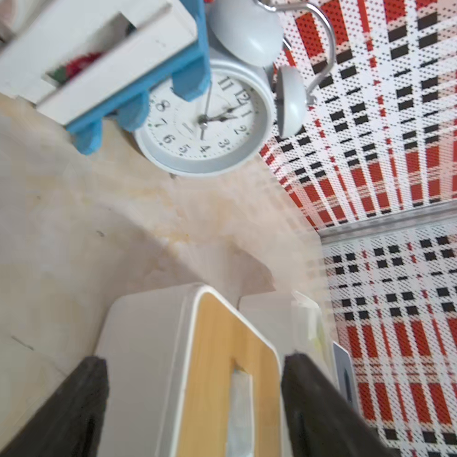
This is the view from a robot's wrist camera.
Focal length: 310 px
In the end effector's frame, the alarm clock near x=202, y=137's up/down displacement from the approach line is 0.02 m up.
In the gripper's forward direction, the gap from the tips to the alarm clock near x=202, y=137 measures 0.17 m.
